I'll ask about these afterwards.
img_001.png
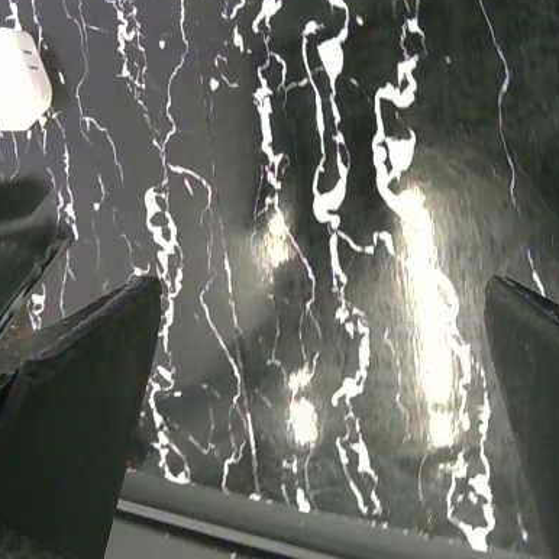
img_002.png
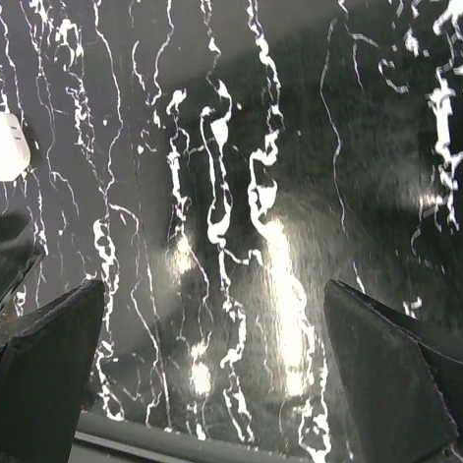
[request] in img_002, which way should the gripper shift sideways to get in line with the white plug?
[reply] Left
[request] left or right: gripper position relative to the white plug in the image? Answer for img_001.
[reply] Right
